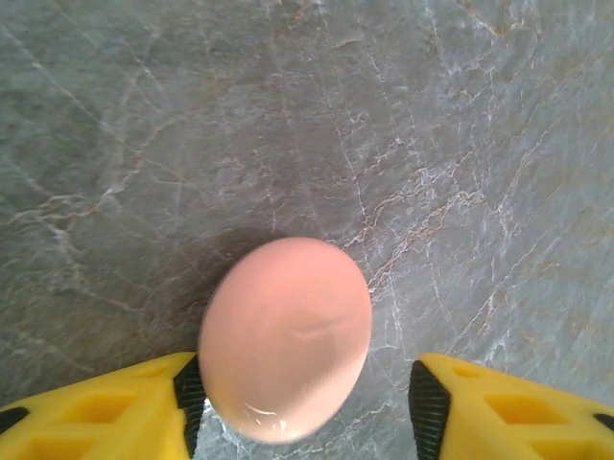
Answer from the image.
[request] Now find how far the surface at x=554, y=102 is from the closed pink charging case at x=285, y=337.
[reply] 18.7 centimeters
[request] Distance from camera: which is greater, the surface at x=123, y=79 or the surface at x=515, y=264?
[reply] the surface at x=515, y=264
[request] What's the distance from my viewpoint to the closed pink charging case at x=285, y=337?
[reply] 8.3 centimeters
[request] Estimate depth: the surface at x=152, y=358.
[reply] 8.8 centimeters
[request] Find the distance between the surface at x=413, y=115 and the camera.
[reply] 12.6 centimeters
[request] Estimate the distance that separates the surface at x=152, y=358 and the surface at x=188, y=402.
[reply] 1.5 centimeters
